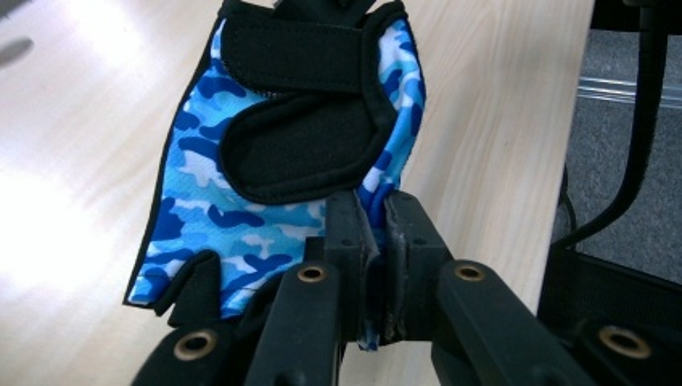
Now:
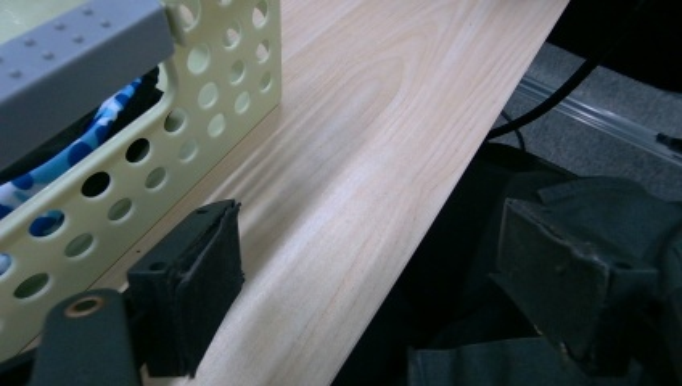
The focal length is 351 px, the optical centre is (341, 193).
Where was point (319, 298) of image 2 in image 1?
out of view
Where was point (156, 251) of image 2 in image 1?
on the gripper
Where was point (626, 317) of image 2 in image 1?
on the gripper
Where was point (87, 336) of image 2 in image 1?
on the gripper
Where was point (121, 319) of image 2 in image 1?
on the gripper
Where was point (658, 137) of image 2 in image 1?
out of view
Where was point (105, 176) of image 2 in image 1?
out of view
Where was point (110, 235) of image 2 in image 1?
out of view
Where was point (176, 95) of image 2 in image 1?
out of view
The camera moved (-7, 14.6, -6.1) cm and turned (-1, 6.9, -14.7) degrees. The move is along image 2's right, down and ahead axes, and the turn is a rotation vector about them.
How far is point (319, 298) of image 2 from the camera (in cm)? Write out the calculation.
In image 1: out of view, so can't triangulate
Depth by eye ~ 12.4 cm
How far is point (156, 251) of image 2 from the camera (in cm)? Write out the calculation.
In image 1: it moves with the camera, so can't triangulate
Depth by eye ~ 6.8 cm
